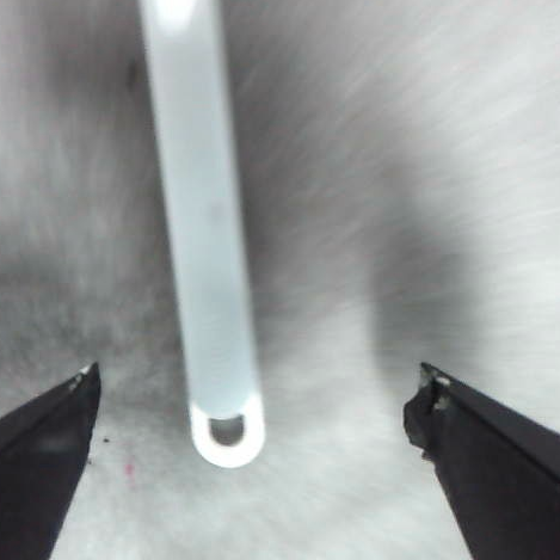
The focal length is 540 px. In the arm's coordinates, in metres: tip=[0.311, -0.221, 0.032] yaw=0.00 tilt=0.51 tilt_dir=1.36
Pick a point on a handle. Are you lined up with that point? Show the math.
Handle: pixel (201, 225)
Where the gripper would land: (249, 379)
Gap right in the image ≈ -0.014 m
Gap up in the image ≈ 0.044 m
Image right, in the arm's axes = (cos(yaw), sin(yaw)) = (cos(0.00), sin(0.00)) = (1.000, 0.000)
Image up, in the arm's axes = (-sin(yaw), cos(yaw)) = (0.000, 1.000)
Move = gap right × image right + gap up × image up = -0.014 × (1.000, 0.000) + 0.044 × (0.000, 1.000) = (-0.014, 0.044) m
New position = tip + move = (0.311, -0.221) + (-0.014, 0.044) = (0.297, -0.177) m
Distance to move = √((-0.014)² + 0.044²) = 0.046 m
Lined up (within 0.02 m)? 0.046 ≥ 0.02, so no
